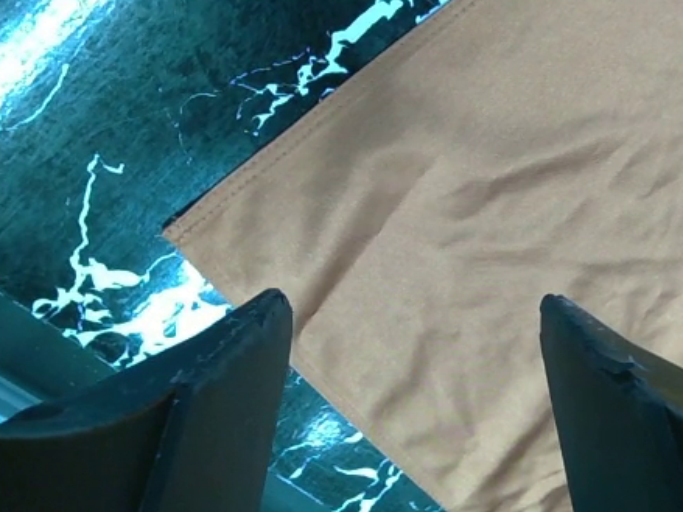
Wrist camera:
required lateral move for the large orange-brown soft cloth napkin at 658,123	right
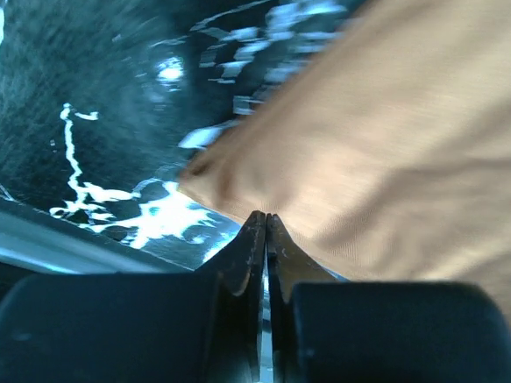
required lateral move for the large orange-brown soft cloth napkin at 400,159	right
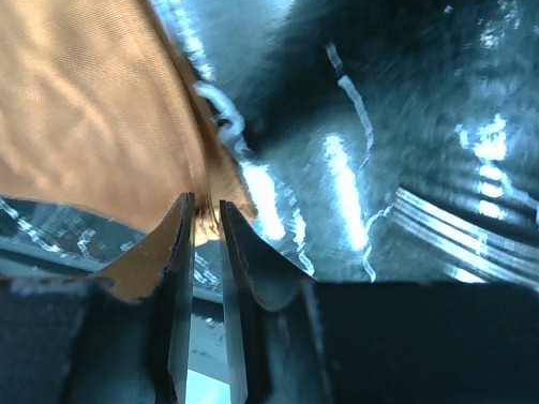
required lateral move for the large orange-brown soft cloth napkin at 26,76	left
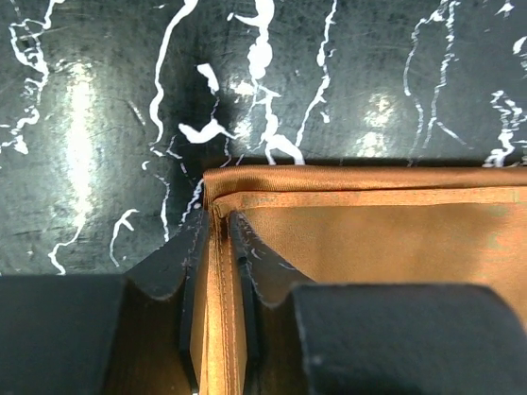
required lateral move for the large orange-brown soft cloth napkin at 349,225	right
